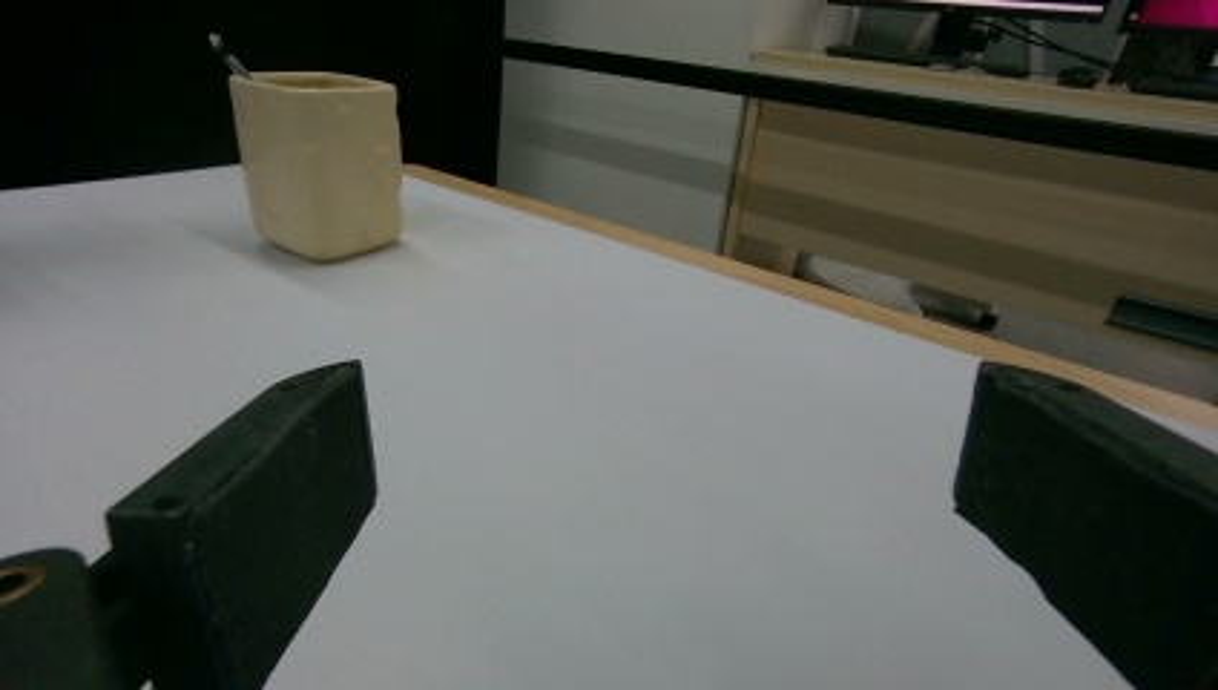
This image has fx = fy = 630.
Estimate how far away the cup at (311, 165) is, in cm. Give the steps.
True size ~ 9.7 cm
Opposite edges: (246, 171), (400, 157)
Size in pixels = sqrt((400 - 246)**2 + (171 - 157)**2) = 155 px
Distance from the camera = focal length * true size / size in pixels = 630 * 9.7 / 155 = 39.4 cm
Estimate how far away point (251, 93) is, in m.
0.374
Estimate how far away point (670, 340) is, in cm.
36.2
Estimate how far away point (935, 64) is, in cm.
142.9
